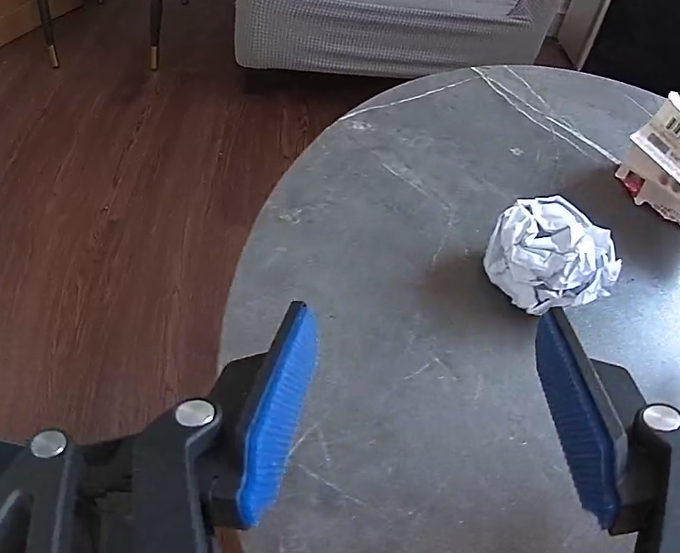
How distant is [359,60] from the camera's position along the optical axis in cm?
100.8

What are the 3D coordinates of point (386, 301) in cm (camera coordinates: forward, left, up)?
(20.7, -1.8, -1.0)

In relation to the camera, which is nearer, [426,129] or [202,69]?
[426,129]

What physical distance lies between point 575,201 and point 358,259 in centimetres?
13.0

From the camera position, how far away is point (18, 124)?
3.238 ft

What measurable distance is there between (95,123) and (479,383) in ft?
3.558

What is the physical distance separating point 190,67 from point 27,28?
613 millimetres

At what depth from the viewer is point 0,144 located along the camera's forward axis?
3.098ft

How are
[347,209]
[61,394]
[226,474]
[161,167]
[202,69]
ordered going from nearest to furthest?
[226,474] < [347,209] < [61,394] < [161,167] < [202,69]

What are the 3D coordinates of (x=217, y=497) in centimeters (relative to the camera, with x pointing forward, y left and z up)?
(7.3, 2.0, -3.5)

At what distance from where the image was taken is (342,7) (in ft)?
2.932

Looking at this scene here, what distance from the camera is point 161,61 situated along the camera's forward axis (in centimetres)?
118.5

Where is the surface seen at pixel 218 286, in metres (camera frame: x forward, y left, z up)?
(0.821, 0.197, -0.020)

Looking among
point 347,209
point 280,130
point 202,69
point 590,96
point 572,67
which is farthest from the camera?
point 572,67

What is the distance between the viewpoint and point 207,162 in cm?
98.7

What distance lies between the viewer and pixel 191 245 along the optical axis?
2.821 ft

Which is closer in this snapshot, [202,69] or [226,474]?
[226,474]

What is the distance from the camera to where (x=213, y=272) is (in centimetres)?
83.6

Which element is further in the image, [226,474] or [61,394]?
[61,394]

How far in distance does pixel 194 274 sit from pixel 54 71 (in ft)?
2.537

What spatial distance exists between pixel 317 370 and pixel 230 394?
92 millimetres

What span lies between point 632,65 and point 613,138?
1.420m

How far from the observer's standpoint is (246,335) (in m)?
0.191
